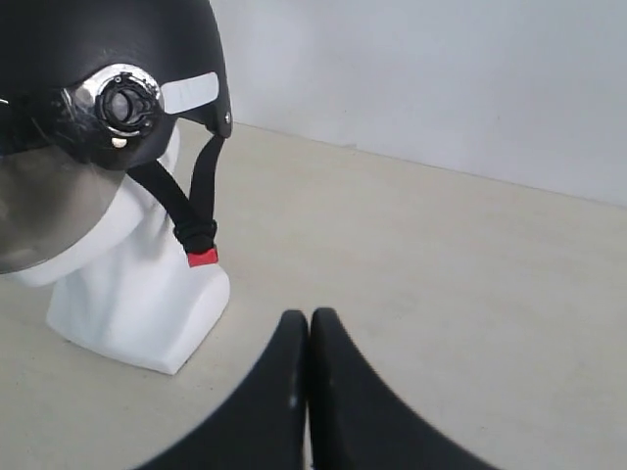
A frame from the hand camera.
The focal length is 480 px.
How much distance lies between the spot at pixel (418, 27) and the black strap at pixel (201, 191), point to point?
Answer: about 41.3 cm
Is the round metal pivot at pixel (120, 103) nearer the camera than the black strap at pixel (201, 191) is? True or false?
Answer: true
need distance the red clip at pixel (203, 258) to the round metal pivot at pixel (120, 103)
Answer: about 14.6 cm
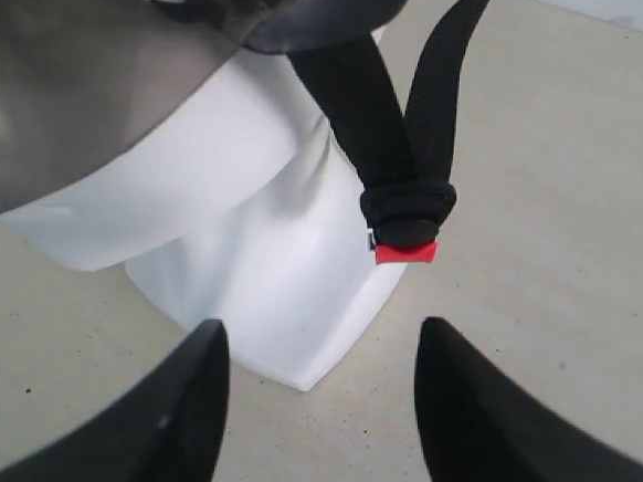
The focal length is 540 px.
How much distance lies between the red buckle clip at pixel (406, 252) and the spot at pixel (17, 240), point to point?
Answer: about 36.1 cm
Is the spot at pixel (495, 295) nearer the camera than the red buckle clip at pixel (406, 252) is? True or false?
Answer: false
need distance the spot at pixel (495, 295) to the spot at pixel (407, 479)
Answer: about 13.6 cm
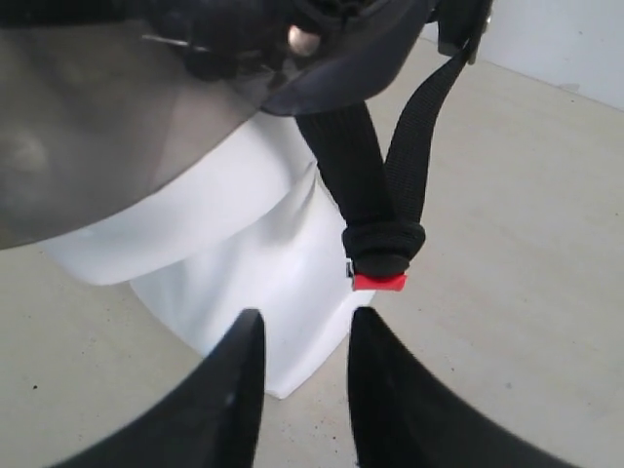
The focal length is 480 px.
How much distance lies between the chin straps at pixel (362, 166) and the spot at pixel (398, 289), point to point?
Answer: about 6.9 cm
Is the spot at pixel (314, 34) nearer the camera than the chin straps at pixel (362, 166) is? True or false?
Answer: true
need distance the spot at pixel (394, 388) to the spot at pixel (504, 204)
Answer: about 41.9 cm
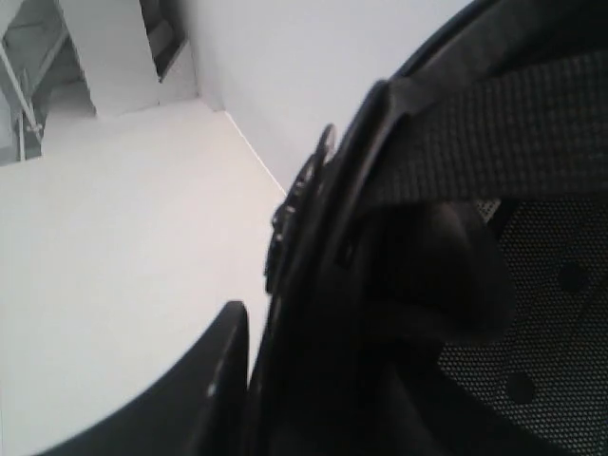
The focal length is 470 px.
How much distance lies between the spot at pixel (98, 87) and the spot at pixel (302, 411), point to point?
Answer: about 206.7 cm
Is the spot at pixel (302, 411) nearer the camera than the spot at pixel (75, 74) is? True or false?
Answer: true
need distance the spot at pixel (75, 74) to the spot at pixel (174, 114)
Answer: about 70.0 cm
